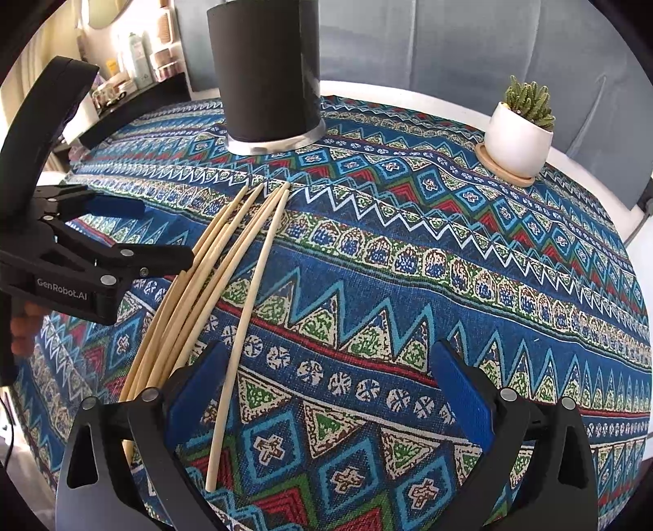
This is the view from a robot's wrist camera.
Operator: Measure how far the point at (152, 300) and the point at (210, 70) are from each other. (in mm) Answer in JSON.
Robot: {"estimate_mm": 637}
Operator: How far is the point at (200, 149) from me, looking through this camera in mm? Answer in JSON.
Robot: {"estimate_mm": 242}
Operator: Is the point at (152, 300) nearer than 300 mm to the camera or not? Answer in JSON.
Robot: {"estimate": true}
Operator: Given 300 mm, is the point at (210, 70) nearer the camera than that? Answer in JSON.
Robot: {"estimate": false}
